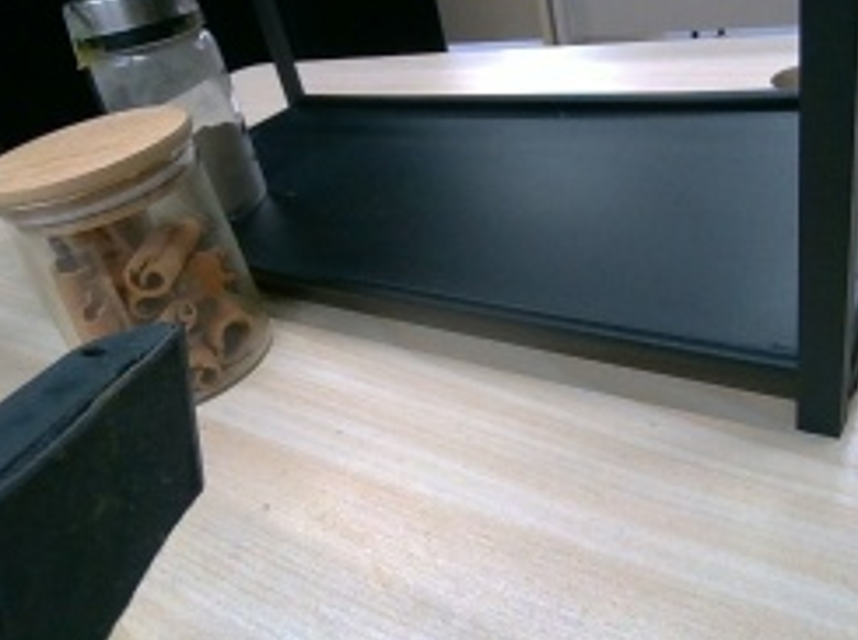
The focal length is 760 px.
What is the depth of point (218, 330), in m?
0.32
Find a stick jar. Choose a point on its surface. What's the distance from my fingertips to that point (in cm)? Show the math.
Where the fingertips would meet: pixel (538, 342), depth ≈ 11.2 cm
Stick jar: pixel (134, 250), depth ≈ 29.1 cm
Forward = object depth - fingertip depth = 29.1 - 11.2 = 17.9 cm
Right of the fingertips ≈ -14.0 cm
Down from the fingertips ≈ -2.5 cm
Straight-line distance = √(forward² + right² + down²) = √(17.9² + (-14.0)² + (-2.5)²) = 22.9 cm
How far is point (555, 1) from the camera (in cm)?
183.8
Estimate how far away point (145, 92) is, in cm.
39.7
